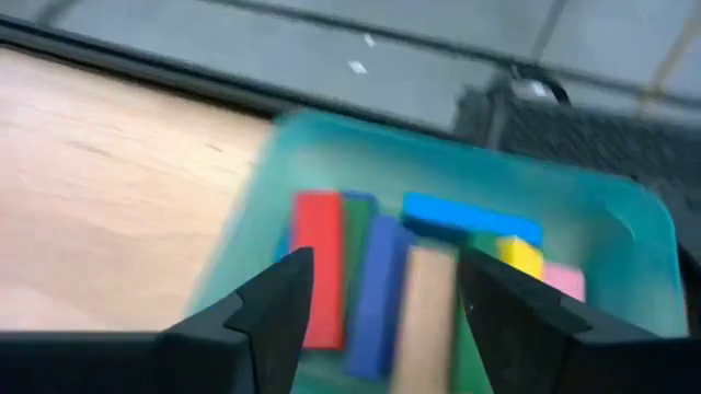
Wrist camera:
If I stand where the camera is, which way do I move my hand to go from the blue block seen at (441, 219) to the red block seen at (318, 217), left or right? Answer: Left
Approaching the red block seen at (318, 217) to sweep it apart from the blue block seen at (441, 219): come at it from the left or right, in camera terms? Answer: Right
